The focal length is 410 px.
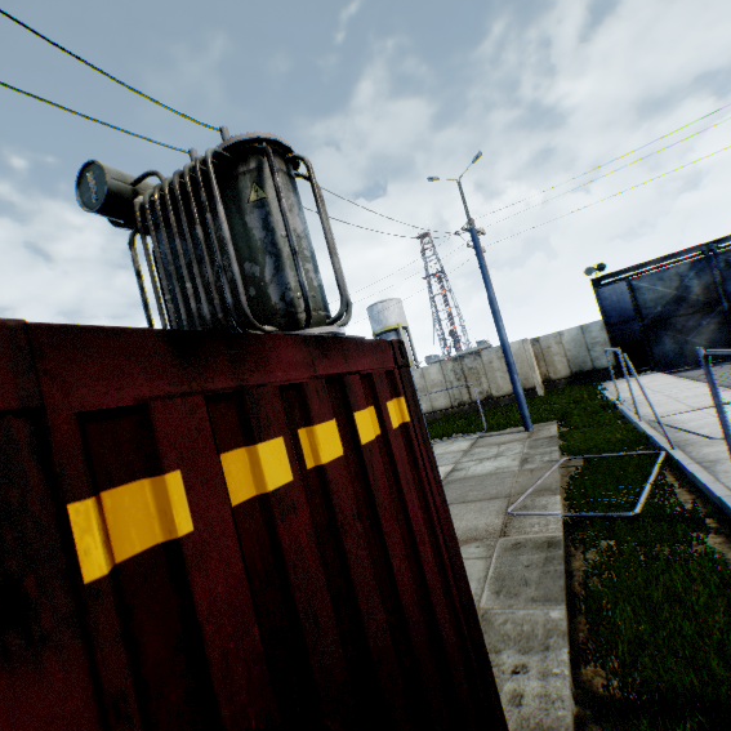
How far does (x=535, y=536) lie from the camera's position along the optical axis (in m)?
6.25

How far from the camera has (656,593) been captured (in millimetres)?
4303

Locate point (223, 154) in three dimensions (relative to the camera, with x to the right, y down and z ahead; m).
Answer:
(-1.91, -2.82, 5.54)

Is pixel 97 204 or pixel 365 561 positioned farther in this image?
pixel 97 204

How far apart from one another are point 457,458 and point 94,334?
44.2ft

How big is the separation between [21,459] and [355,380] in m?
1.50

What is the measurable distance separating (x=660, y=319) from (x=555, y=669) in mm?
26028

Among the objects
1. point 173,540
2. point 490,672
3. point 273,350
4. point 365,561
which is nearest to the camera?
point 173,540

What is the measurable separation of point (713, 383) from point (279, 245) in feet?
19.3

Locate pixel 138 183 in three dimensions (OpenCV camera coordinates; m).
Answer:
(-3.73, -2.96, 6.70)

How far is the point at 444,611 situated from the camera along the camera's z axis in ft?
7.71

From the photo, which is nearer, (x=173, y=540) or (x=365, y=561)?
(x=173, y=540)

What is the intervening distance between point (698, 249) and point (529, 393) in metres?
11.9

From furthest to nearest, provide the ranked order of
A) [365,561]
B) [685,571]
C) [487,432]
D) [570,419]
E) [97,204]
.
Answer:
[487,432] > [570,419] > [97,204] > [685,571] > [365,561]

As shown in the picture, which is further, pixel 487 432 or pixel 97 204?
pixel 487 432

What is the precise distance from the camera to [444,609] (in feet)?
7.74

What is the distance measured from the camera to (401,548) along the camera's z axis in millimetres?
2080

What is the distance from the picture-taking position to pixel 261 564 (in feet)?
4.09

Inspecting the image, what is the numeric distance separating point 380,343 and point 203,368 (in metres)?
1.49

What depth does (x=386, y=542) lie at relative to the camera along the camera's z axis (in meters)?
1.95

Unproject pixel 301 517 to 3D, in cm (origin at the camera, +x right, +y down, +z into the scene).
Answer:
(-23, 54, 144)

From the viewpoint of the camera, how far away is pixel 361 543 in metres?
1.75

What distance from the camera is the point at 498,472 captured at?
34.4 ft
